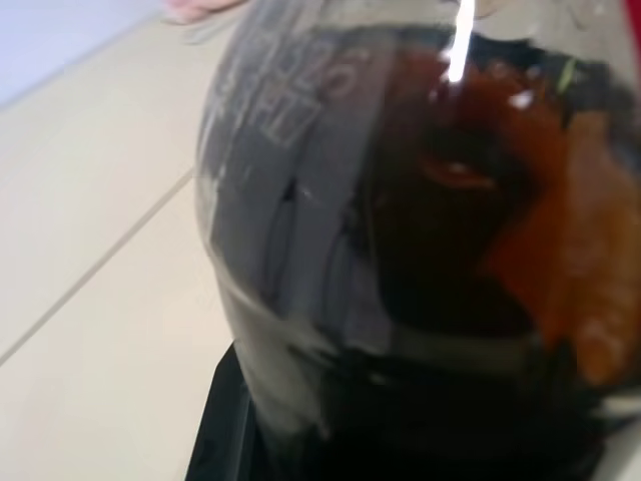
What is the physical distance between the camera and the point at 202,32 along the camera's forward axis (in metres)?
0.540

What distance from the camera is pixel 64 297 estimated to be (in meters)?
0.250

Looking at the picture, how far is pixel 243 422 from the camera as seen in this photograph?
0.066 m

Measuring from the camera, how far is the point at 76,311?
240mm

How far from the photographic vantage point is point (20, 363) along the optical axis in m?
0.223

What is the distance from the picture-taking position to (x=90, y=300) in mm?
244

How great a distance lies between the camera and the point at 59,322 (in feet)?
0.778
